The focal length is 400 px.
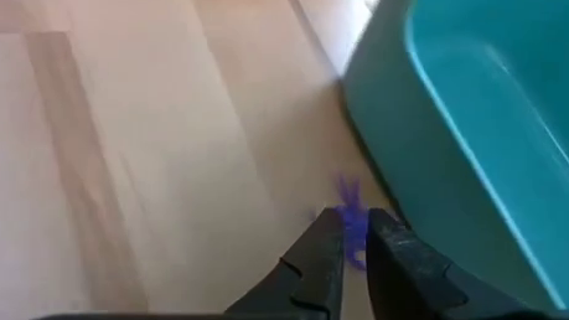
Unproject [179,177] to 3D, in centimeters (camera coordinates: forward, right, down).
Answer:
(12.6, -3.2, 0.6)

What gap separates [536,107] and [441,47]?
0.060 m

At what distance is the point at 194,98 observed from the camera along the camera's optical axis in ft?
0.461

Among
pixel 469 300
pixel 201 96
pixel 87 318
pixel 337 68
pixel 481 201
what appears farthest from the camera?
pixel 337 68

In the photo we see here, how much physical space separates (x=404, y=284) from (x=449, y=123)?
2.02 inches

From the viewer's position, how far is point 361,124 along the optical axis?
145 millimetres

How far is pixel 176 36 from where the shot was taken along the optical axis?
0.491 feet

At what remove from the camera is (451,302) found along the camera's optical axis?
0.059m

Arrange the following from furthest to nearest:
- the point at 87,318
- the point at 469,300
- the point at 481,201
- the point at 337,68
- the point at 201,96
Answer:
the point at 337,68, the point at 201,96, the point at 481,201, the point at 469,300, the point at 87,318

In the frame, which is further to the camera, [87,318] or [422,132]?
[422,132]

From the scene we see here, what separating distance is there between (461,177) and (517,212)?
0.280 ft

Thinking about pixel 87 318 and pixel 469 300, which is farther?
pixel 469 300

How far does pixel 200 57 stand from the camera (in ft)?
0.489

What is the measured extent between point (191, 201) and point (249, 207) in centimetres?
1.8

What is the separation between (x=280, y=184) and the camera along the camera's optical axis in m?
0.137

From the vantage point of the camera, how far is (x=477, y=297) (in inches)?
2.37

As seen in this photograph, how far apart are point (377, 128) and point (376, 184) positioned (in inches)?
0.96

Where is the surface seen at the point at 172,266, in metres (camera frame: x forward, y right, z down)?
(0.114, -0.031, 0.029)

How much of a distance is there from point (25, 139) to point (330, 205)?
92 millimetres

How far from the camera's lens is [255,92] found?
151 mm

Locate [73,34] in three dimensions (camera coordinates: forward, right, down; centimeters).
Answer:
(13.5, -6.7, -4.0)

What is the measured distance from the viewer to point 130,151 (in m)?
0.124

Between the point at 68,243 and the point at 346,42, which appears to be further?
the point at 346,42
